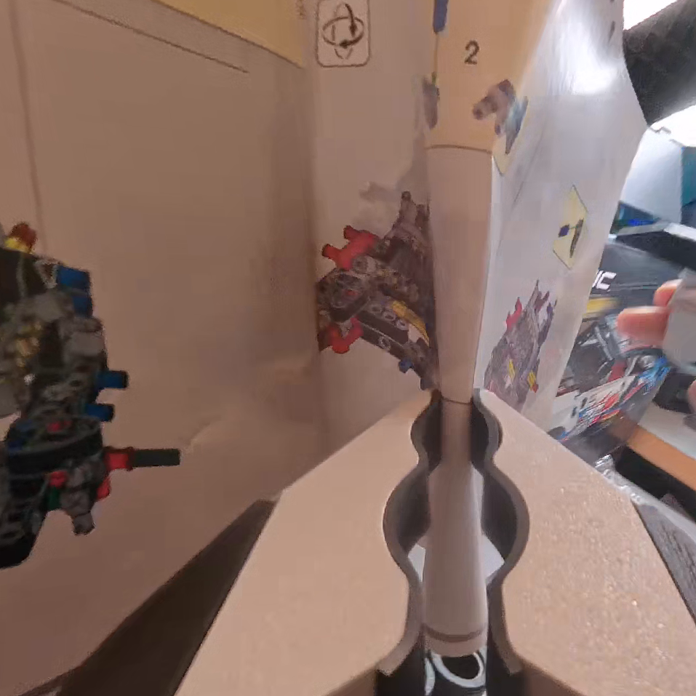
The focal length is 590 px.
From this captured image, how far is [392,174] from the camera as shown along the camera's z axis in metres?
0.174

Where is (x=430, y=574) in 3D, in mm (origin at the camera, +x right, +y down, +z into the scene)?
(21, 57, 137)

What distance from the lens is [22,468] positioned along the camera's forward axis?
129 mm

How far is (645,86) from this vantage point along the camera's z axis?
39.3 centimetres

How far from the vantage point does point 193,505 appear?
152 millimetres

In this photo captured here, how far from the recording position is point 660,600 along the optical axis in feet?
0.221

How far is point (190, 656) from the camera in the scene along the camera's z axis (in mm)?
70

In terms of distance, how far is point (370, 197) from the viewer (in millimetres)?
177

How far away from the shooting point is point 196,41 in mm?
146

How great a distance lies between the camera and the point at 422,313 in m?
0.177
